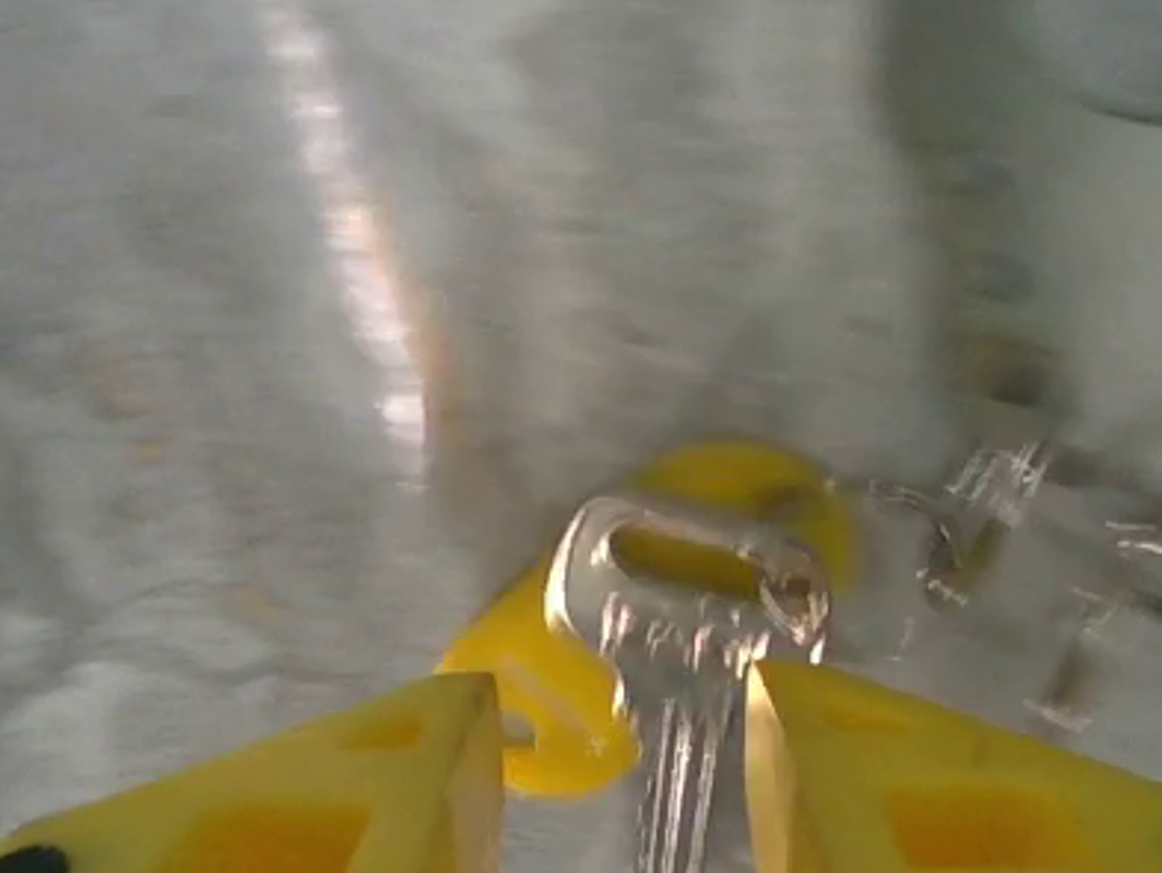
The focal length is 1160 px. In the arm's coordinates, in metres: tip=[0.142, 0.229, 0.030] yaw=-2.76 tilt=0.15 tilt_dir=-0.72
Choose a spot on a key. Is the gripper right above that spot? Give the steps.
Key: at (684, 723)
Where the gripper would land: (635, 609)
Offset right in the picture ≈ 0.004 m
Offset up in the picture ≈ -0.014 m
Picture right, in the arm's axes = (cos(yaw), sin(yaw)) = (cos(-2.76), sin(-2.76)) = (-0.928, -0.372)
Picture up, in the arm's axes = (-sin(yaw), cos(yaw)) = (0.372, -0.928)
Move = offset right × picture right + offset up × picture up = 0.004 × (-0.928, -0.372) + (-0.014) × (0.372, -0.928) = (-0.009, 0.012) m
New position = tip + move = (0.142, 0.229) + (-0.009, 0.012) = (0.133, 0.241) m
Length of the move = √((-0.009)² + 0.012²) = 0.015 m
Lined up (within 0.02 m)? 0.015 < 0.02, so yes
